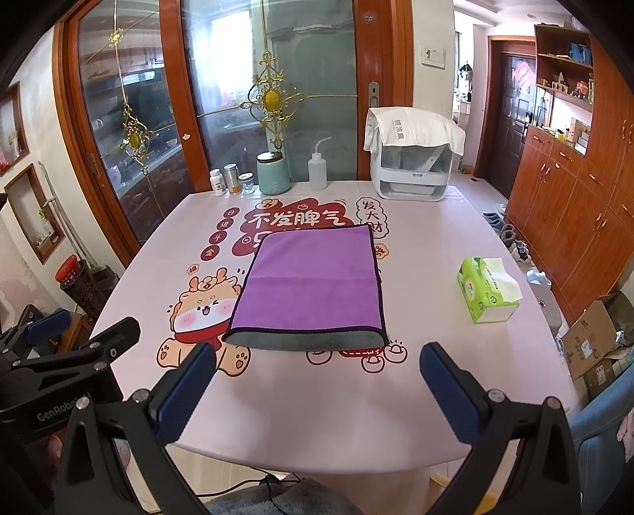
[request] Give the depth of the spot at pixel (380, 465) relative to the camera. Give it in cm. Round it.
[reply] about 26 cm
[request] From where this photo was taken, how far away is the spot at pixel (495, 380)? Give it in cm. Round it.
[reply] about 32 cm
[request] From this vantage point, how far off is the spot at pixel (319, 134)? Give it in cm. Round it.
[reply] about 79 cm
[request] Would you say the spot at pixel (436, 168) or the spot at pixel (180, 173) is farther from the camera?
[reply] the spot at pixel (180, 173)
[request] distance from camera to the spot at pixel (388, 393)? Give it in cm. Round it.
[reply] about 34 cm
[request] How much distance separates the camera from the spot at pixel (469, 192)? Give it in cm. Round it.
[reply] about 234 cm
